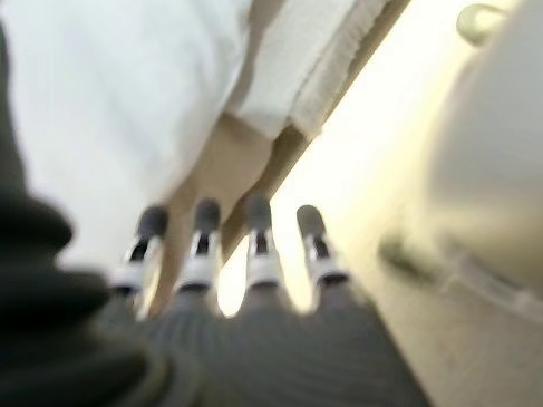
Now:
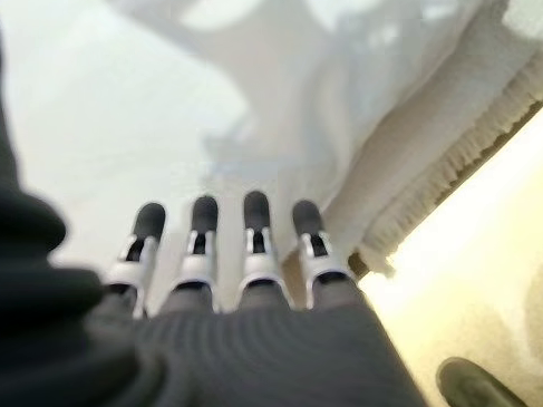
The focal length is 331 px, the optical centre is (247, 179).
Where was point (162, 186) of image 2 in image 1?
[120, 91]
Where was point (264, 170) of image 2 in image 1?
[201, 60]
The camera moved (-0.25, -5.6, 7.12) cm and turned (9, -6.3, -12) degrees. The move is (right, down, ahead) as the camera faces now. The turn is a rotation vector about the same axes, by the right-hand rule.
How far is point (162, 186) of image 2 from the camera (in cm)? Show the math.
Same point in image 1: (120, 91)
Lens distortion: small
Without the rotation = (120, 91) rotated by (-9, 6.3, 12) degrees = (178, 127)
Shift in y = 127 − 186 = -59 px
Pixels from centre = 127 − 179 = -52 px
Depth = (focal length × move down − pixels from centre × move ahead) ÷ shift = (331 × (-5.6) − (-52) × 7.12) ÷ (-59) = (-1853.6 − (-370.24)) ÷ (-59) = -1483.36 ÷ (-59) = 25.1 cm
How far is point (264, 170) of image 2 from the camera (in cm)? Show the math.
Same point in image 1: (201, 60)
Lens distortion: small
Without the rotation = (201, 60) rotated by (-9, 6.3, 12) degrees = (258, 113)
Shift in y = 113 − 170 = -57 px
Pixels from centre = 113 − 179 = -66 px
Depth = (focal length × move down − pixels from centre × move ahead) ÷ shift = (331 × (-5.6) − (-66) × 7.12) ÷ (-57) = (-1853.6 − (-469.92)) ÷ (-57) = -1383.68 ÷ (-57) = 24.3 cm
